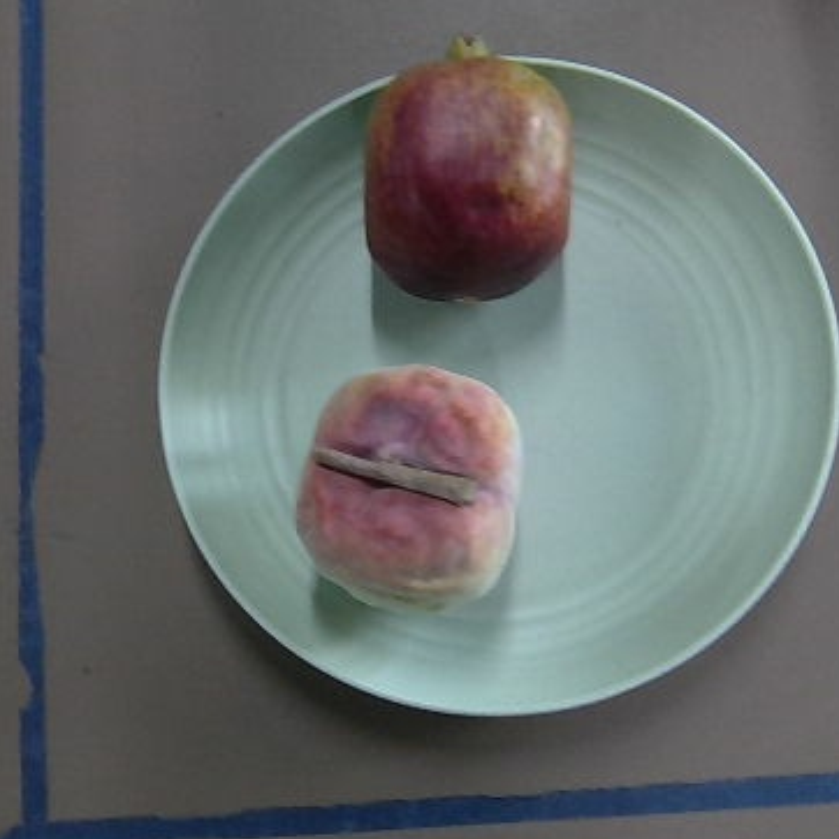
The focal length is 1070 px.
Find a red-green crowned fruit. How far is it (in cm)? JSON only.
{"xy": [467, 172], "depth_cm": 32.5}
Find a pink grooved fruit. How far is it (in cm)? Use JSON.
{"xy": [409, 485], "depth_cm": 31.5}
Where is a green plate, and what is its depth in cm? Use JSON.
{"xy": [691, 406], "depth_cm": 37.4}
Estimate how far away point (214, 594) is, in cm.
39.0
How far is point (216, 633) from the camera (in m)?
0.388
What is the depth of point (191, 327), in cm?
38.2
